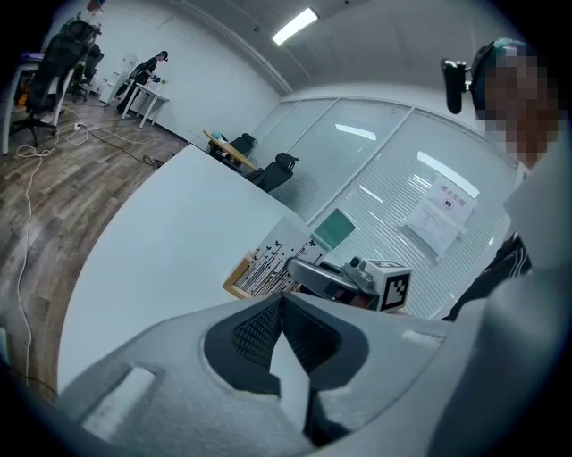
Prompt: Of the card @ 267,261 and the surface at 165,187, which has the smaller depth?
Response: The card @ 267,261, it seems.

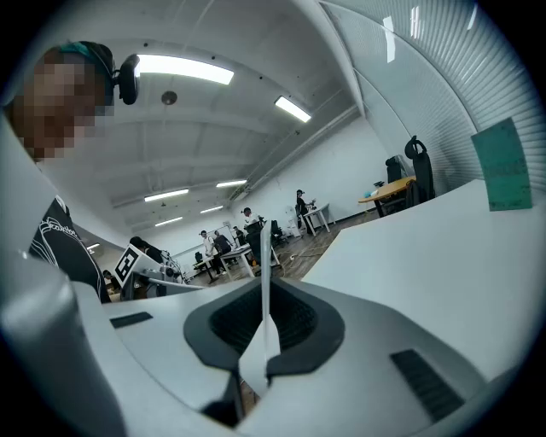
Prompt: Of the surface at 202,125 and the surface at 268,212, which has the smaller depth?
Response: The surface at 202,125, it seems.

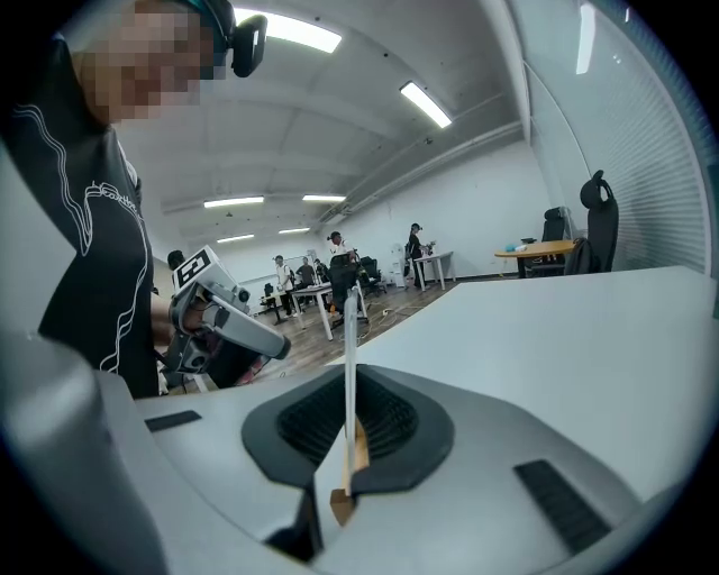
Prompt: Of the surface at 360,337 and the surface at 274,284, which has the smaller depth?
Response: The surface at 360,337, it seems.

